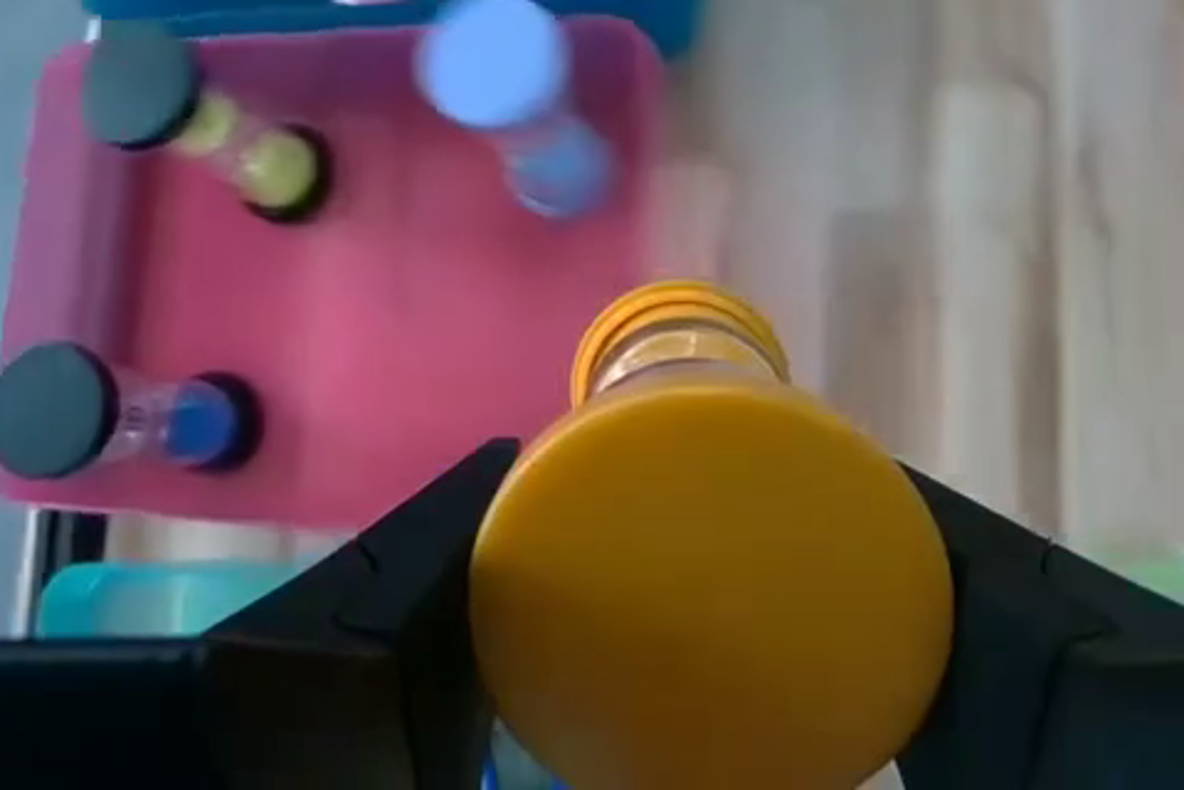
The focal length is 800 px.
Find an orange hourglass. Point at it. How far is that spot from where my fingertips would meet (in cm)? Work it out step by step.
Where the fingertips would meet: pixel (674, 492), depth ≈ 11.0 cm
Orange hourglass: pixel (706, 581), depth ≈ 7.0 cm
Forward = object depth - fingertip depth = 7.0 - 11.0 = -4.0 cm
Right of the fingertips ≈ -0.1 cm
Down from the fingertips ≈ 0.1 cm
Straight-line distance = √(forward² + right² + down²) = √((-4.0)² + (-0.1)² + 0.1²) = 4.0 cm
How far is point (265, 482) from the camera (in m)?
0.353
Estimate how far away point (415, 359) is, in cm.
35.0
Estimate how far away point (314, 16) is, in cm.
30.1
